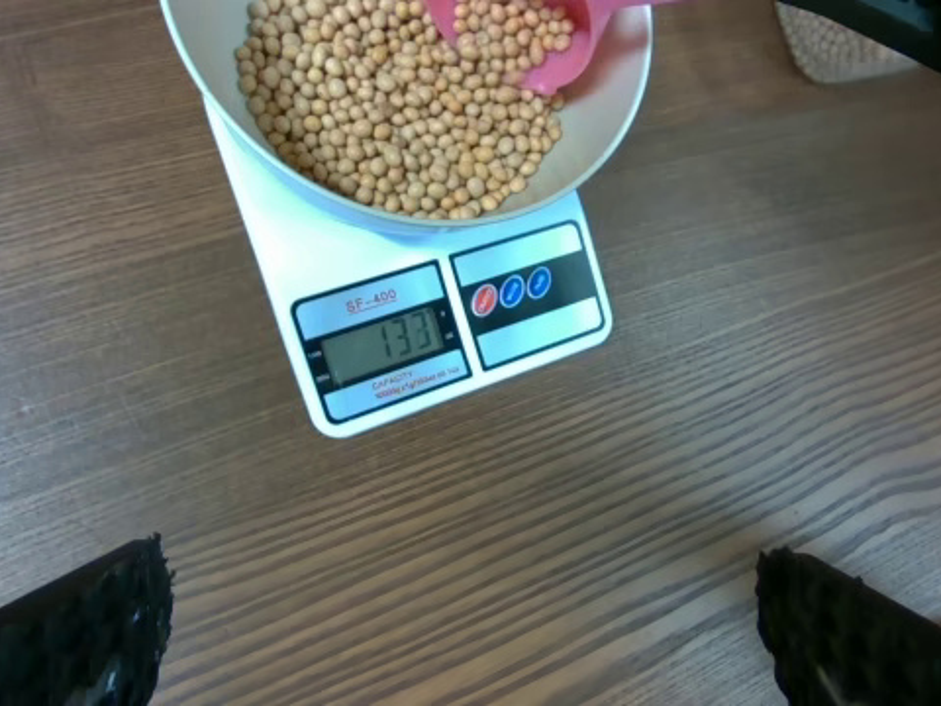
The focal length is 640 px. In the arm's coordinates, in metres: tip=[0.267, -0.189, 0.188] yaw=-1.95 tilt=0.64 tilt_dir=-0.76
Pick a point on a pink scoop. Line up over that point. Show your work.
Pink scoop: at (563, 67)
Spot straight below the gripper: (360, 482)
Offset right in the picture ≈ 0.070 m
Offset up in the picture ≈ 0.170 m
Picture right, in the arm's axes = (cos(yaw), sin(yaw)) = (cos(-1.95), sin(-1.95)) = (-0.370, -0.929)
Picture up, in the arm's axes = (-sin(yaw), cos(yaw)) = (0.929, -0.370)
Move = offset right * picture right + offset up * picture up = 0.070 * (-0.370, -0.929) + 0.170 * (0.929, -0.370) = (0.132, -0.128) m
Goal = tip + move = (0.267, -0.189) + (0.132, -0.128) = (0.399, -0.317) m
Length of the move = sqrt(0.132^2 + (-0.128)^2) = 0.184 m
Lined up already (within 0.02 m)? 0.184 >= 0.02, so no
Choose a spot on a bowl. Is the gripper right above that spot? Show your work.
Bowl: at (585, 118)
Spot straight below the gripper: (360, 482)
Offset right in the picture ≈ 0.077 m
Offset up in the picture ≈ 0.147 m
Picture right, in the arm's axes = (cos(yaw), sin(yaw)) = (cos(-1.95), sin(-1.95)) = (-0.370, -0.929)
Picture up, in the arm's axes = (-sin(yaw), cos(yaw)) = (0.929, -0.370)
Move = offset right * picture right + offset up * picture up = 0.077 * (-0.370, -0.929) + 0.147 * (0.929, -0.370) = (0.108, -0.126) m
Goal = tip + move = (0.267, -0.189) + (0.108, -0.126) = (0.375, -0.315) m
Length of the move = sqrt(0.108^2 + (-0.126)^2) = 0.166 m
Lined up (within 0.02 m)? 0.166 >= 0.02, so no
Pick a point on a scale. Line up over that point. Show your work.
Scale: at (420, 316)
Spot straight below the gripper: (360, 482)
Offset right in the picture ≈ 0.023 m
Offset up in the picture ≈ 0.075 m
Picture right, in the arm's axes = (cos(yaw), sin(yaw)) = (cos(-1.95), sin(-1.95)) = (-0.370, -0.929)
Picture up, in the arm's axes = (-sin(yaw), cos(yaw)) = (0.929, -0.370)
Move = offset right * picture right + offset up * picture up = 0.023 * (-0.370, -0.929) + 0.075 * (0.929, -0.370) = (0.061, -0.049) m
Goal = tip + move = (0.267, -0.189) + (0.061, -0.049) = (0.328, -0.238) m
Length of the move = sqrt(0.061^2 + (-0.049)^2) = 0.078 m
Lined up already (within 0.02 m)? 0.078 >= 0.02, so no
